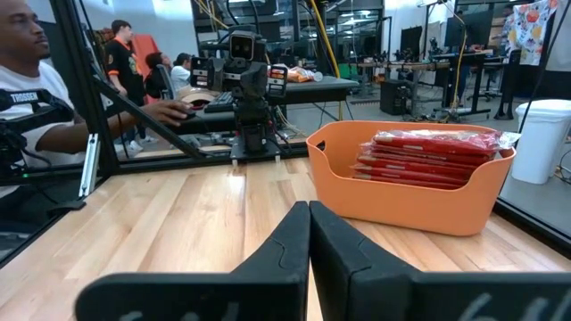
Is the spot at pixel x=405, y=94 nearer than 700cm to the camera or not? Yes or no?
yes
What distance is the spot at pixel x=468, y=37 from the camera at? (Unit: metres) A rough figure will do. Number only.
3.68
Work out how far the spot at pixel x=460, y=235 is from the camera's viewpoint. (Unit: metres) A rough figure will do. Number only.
0.40
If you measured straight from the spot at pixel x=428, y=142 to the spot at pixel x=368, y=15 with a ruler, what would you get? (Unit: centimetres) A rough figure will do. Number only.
515
